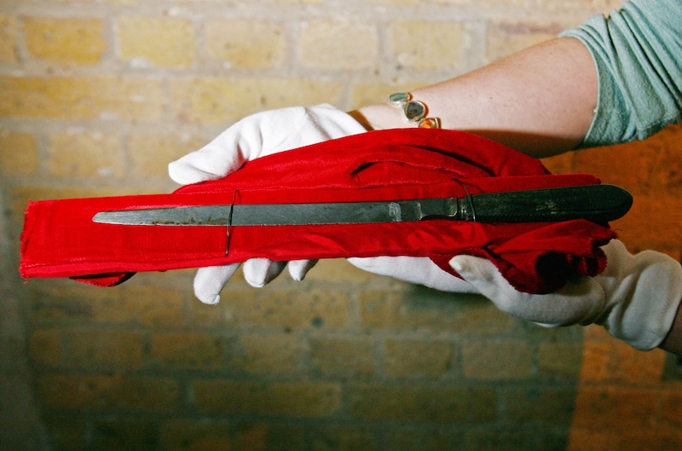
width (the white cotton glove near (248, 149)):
10.0 cm.
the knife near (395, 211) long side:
28.6 cm.
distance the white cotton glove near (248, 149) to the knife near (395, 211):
11.1 cm.
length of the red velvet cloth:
30.6 cm.
